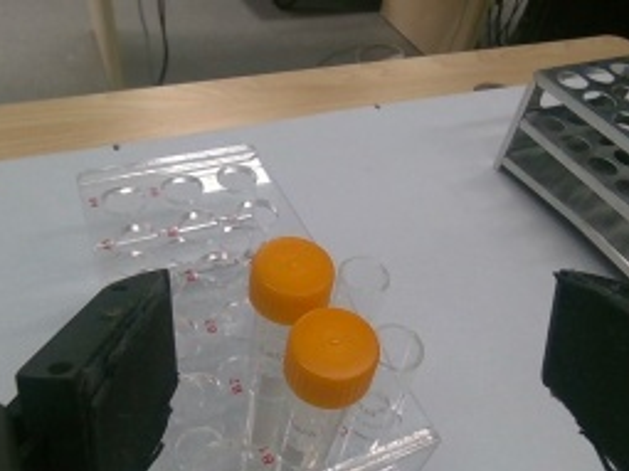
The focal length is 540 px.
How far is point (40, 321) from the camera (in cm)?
25.7
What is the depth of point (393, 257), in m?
0.312
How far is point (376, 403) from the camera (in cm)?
16.9
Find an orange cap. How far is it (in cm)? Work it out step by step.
Location: (334, 339)
Edges: (331, 309), (331, 408)
Apparent span = 408 − 309 = 99 px
Physical span ≈ 2.2 cm
Depth = focal length × physical span ÷ apparent span = 540 × 2.2 ÷ 99 = 12.0 cm
